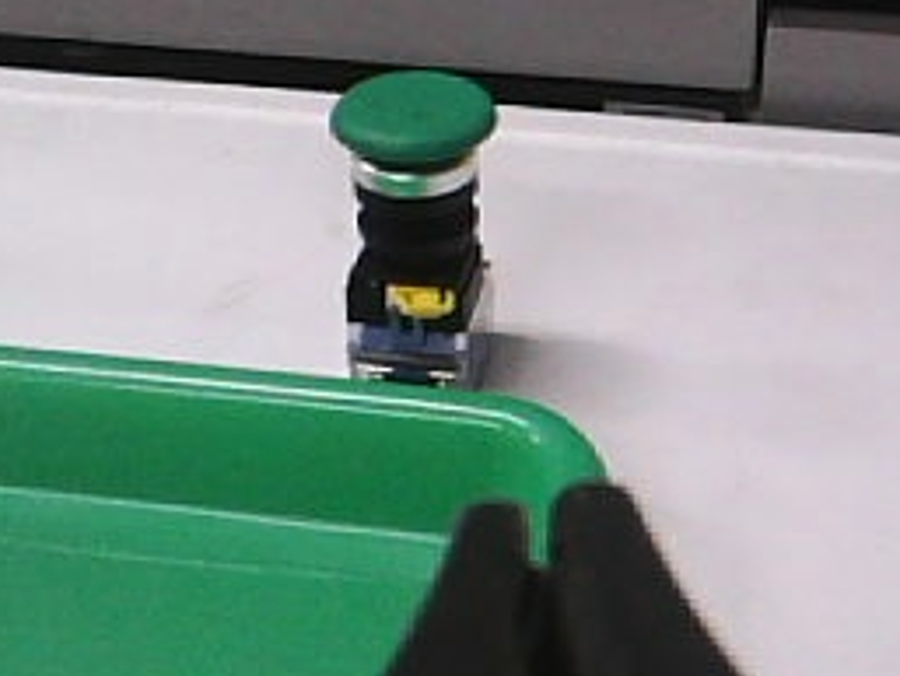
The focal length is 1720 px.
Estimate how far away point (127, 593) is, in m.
0.36
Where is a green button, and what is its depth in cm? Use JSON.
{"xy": [418, 117], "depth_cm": 39.4}
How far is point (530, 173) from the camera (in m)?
0.53
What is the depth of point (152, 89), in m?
0.58
